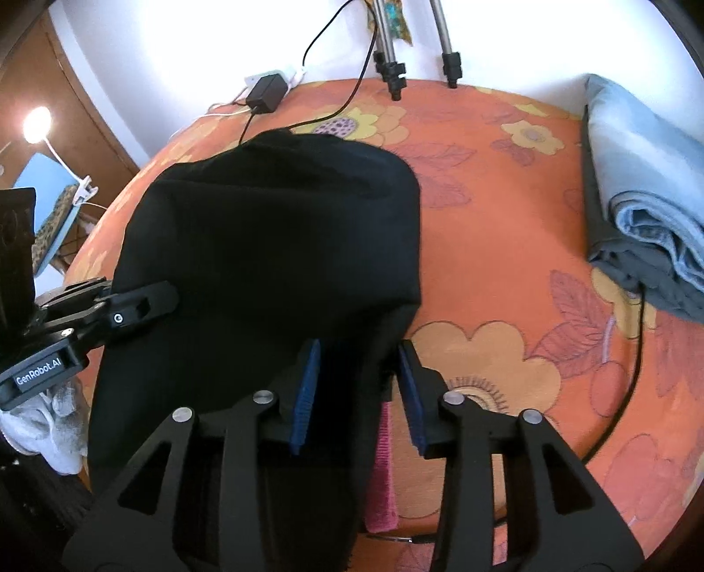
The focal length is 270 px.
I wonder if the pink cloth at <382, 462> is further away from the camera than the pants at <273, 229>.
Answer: no
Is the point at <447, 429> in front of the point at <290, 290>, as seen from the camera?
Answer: yes
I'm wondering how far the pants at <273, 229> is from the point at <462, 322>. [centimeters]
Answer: The distance is about 11 cm.
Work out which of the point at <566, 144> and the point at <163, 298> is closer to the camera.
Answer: The point at <163, 298>, by the look of it.
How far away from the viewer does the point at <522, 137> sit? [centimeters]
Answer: I'd estimate 21 cm.
